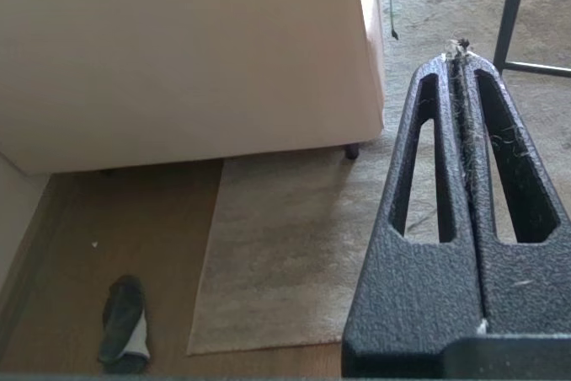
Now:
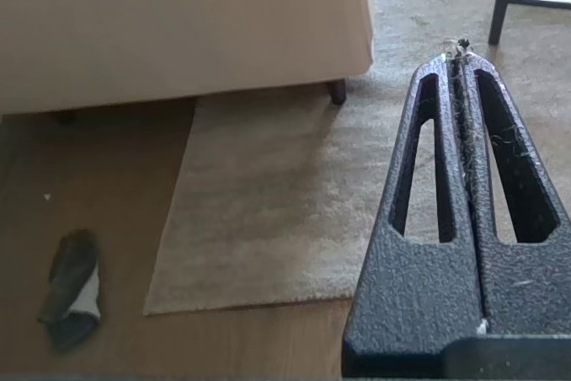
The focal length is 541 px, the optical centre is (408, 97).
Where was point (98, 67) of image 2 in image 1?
[144, 136]
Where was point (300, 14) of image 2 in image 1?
[322, 94]
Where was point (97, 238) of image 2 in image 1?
[142, 284]
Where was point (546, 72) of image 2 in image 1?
[537, 129]
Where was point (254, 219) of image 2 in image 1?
[280, 268]
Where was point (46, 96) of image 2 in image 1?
[97, 159]
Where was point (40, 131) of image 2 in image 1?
[83, 181]
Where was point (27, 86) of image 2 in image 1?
[81, 151]
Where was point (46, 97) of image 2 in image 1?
[97, 159]
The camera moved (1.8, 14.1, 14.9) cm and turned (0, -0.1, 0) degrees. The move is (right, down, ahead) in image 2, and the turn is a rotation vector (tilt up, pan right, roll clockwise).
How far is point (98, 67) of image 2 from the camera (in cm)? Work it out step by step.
Match in image 1: (144, 136)
Lens distortion: small
Without the rotation = (144, 136) rotated by (0, 0.1, 0) degrees = (145, 136)
Shift in y = 136 - 67 = 69 px
Pixels from centre = 136 - 97 = 39 px
Depth = (focal length * move down - pixels from centre * move ahead) / shift = (541 * 14.1 - 39 * 14.9) / 69 = (7628.1 - 581.1) / 69 = 7047 / 69 = 102.1 cm
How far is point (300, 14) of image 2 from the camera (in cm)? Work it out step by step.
Match in image 1: (322, 94)
Lens distortion: small
Without the rotation = (322, 94) rotated by (0, 0.1, 0) degrees = (323, 94)
Shift in y = 94 - 14 = 80 px
Pixels from centre = 94 - 97 = -3 px
Depth = (focal length * move down - pixels from centre * move ahead) / shift = (541 * 14.1 - (-3) * 14.9) / 80 = (7628.1 - (-44.7)) / 80 = 7672.8 / 80 = 95.9 cm
